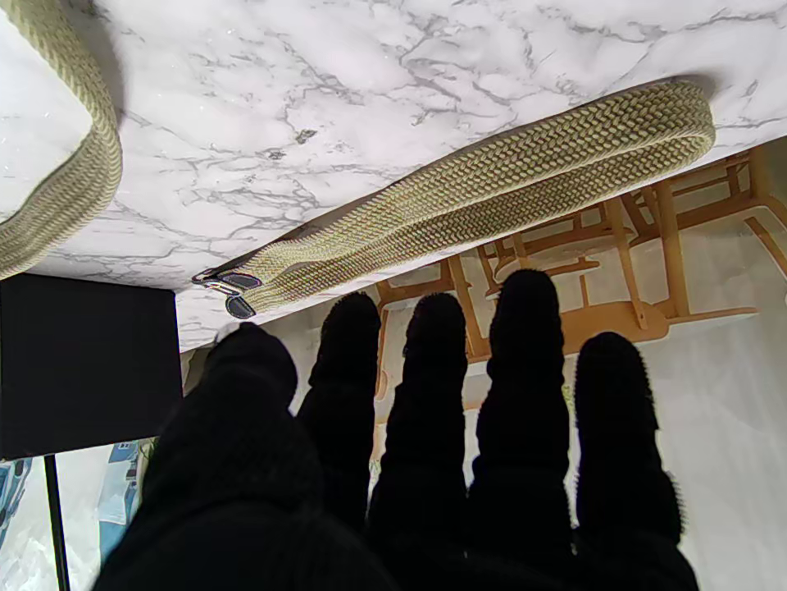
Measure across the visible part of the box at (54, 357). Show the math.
True size ~ 14.4 cm
Endpoints: (48, 277), (63, 452)
Size in the image = sqrt((63 - 48)**2 + (452 - 277)**2) = 176 px
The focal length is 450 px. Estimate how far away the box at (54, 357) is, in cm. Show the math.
Depth = focal length * true size / size in the image = 450 * 14.4 / 176 = 36.8 cm
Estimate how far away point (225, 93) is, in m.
0.20
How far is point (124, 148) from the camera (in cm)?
22.9
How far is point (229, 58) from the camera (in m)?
0.18
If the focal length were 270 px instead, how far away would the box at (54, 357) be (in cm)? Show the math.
Depth = focal length * true size / size in the image = 270 * 14.4 / 176 = 22.1 cm
